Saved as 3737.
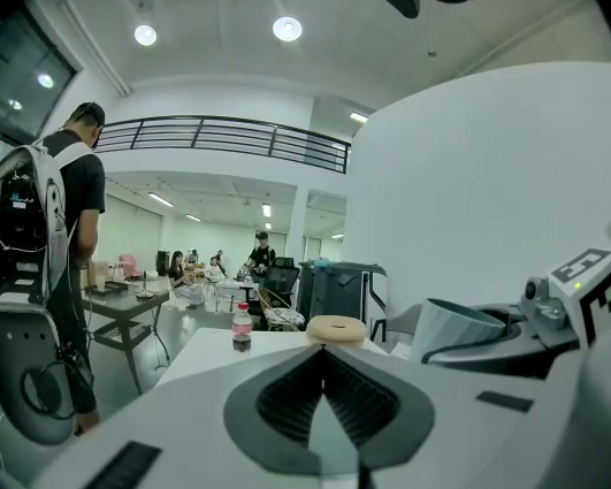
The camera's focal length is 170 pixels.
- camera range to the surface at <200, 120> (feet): 9.8
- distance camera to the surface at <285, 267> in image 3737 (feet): 8.0
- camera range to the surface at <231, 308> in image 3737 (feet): 9.9
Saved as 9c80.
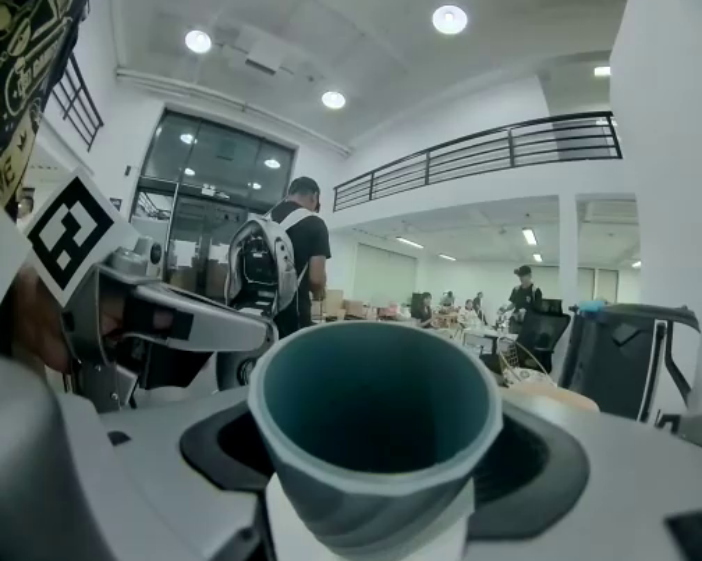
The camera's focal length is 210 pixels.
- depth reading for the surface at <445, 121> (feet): 10.9
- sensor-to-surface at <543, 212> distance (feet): 8.0
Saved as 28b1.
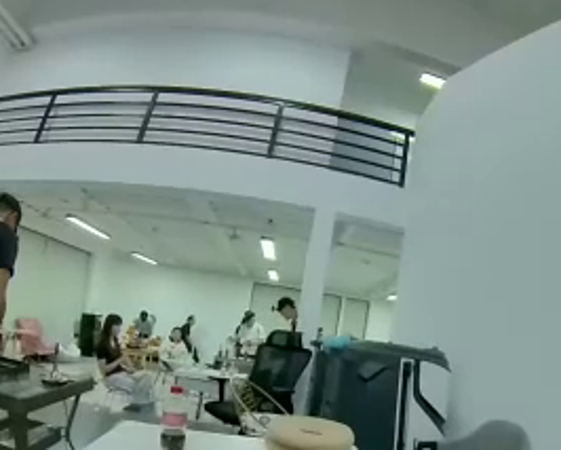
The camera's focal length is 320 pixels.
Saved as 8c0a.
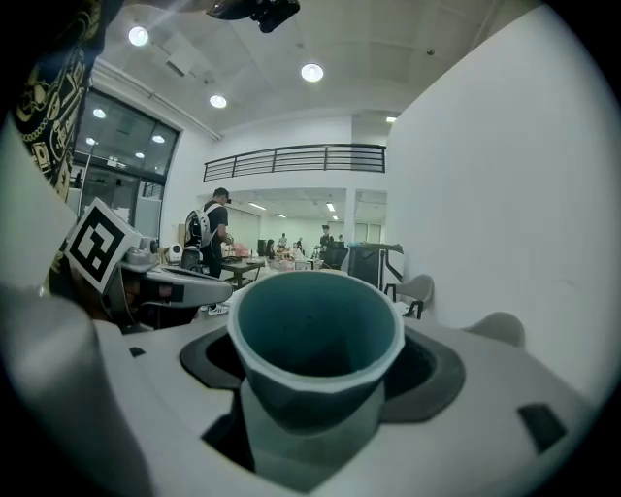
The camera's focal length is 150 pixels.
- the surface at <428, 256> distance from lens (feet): 4.4
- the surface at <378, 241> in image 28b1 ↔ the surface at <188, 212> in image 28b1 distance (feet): 8.3
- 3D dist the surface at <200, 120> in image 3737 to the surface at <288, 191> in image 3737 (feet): 7.9
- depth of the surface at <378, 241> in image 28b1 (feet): 13.4
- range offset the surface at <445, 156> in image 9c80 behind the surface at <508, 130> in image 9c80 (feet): 3.2
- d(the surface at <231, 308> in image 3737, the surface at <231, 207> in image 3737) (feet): 10.3
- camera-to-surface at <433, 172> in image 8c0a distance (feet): 4.1
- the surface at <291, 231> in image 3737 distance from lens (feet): 9.8
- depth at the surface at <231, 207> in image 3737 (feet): 16.4
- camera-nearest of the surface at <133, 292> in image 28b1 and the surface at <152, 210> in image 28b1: surface at <152, 210> in image 28b1
